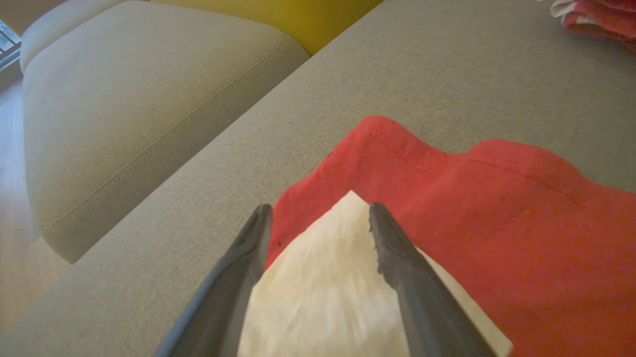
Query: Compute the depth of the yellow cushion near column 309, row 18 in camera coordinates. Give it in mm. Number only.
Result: 477
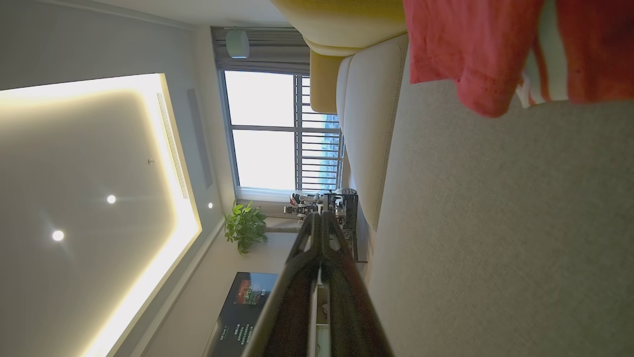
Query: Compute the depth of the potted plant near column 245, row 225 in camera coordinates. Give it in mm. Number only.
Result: 3911
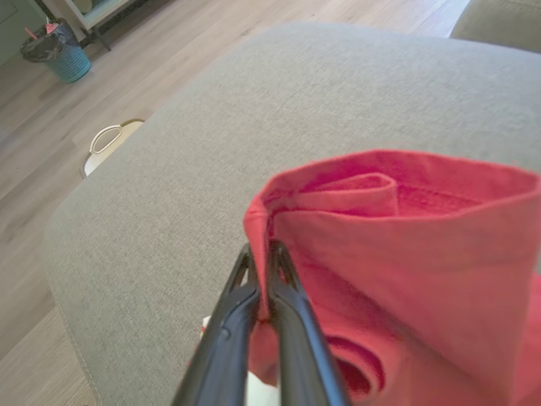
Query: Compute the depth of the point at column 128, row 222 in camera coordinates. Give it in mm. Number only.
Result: 281
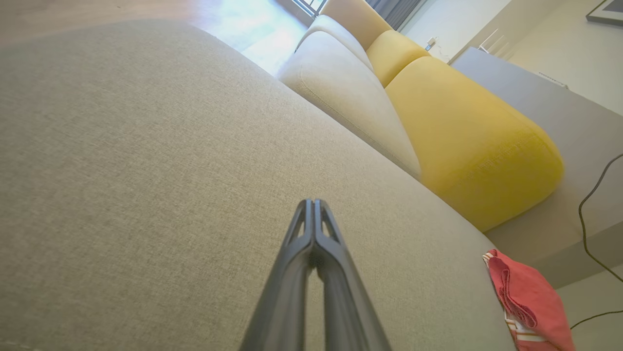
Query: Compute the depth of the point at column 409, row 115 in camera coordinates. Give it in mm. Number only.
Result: 1188
